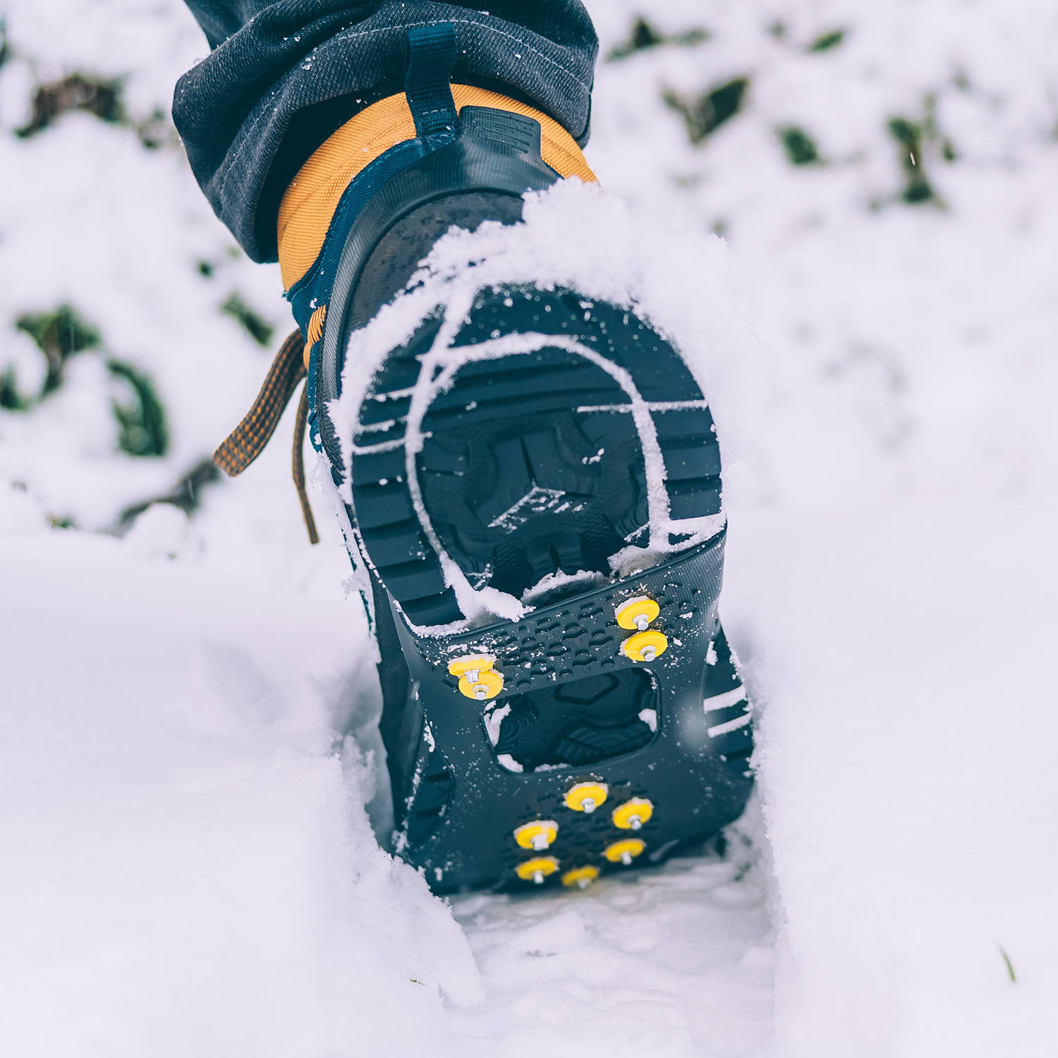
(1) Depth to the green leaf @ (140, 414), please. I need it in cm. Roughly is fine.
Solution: The camera is 53 cm from the green leaf @ (140, 414).
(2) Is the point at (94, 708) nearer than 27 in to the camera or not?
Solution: yes
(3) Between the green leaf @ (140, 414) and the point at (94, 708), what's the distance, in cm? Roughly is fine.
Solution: They're about 23 cm apart.
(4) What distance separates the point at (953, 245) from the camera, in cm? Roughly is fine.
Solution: Estimated at 58 cm.
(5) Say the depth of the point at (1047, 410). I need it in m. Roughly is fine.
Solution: The point at (1047, 410) sits about 0.54 m away.
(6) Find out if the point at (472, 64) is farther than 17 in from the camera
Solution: no
